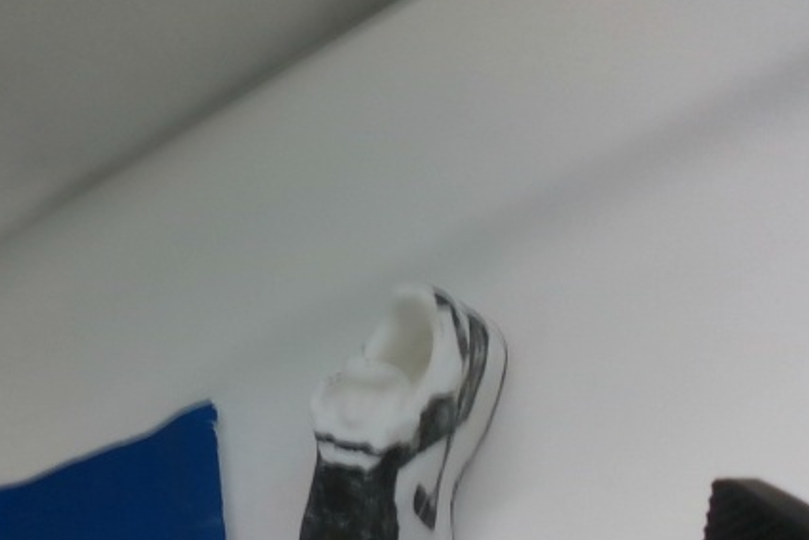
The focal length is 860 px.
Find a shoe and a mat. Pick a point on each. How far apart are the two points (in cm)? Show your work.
Shoe: at (390, 479), depth ≈ 30.3 cm
Mat: at (121, 535), depth ≈ 42.1 cm
Offset in the image plane ≈ 12.9 cm
Depth offset = 42.1 − 30.3 = 11.8 cm
Straight-line distance = √(offset in the image plane² + depth offset²) = √(12.9² + 11.8²) = 17.5 cm
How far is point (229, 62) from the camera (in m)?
0.537
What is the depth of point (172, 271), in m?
0.499
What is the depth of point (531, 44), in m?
0.445
